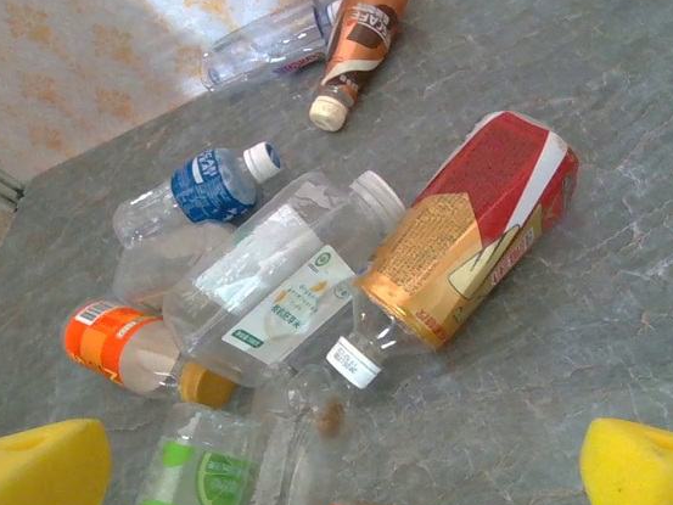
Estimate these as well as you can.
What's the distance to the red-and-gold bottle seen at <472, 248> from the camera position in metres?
0.257

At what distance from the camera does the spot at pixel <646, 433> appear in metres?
0.081

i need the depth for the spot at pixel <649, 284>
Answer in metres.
0.258

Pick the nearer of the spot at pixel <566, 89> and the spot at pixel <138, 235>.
spot at pixel <566, 89>

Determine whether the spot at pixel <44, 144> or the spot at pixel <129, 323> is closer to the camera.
spot at pixel <129, 323>

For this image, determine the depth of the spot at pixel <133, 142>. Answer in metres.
0.641

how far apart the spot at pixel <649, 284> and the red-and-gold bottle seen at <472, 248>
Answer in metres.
0.101

